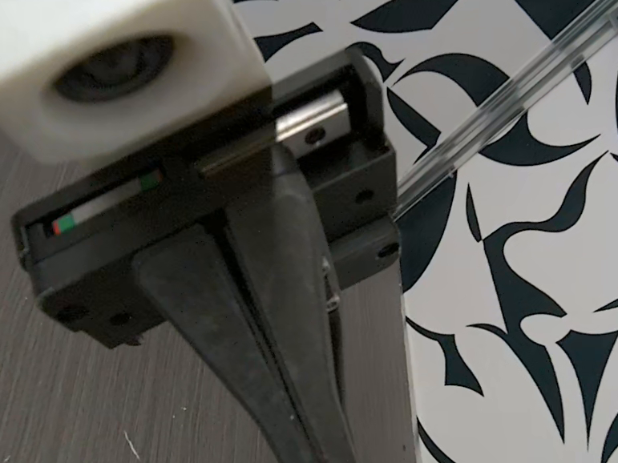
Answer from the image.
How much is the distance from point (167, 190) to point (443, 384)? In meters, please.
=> Around 0.593 meters, point to point.
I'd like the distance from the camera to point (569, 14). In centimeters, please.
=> Somewhere near 70.4 centimeters.
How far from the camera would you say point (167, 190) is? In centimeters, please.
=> I'd say 13.6 centimeters.
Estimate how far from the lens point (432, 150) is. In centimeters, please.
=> It's about 84.0 centimeters away.
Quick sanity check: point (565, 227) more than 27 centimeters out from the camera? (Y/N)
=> Y.
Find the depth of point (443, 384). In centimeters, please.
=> Depth: 65.8 centimeters.
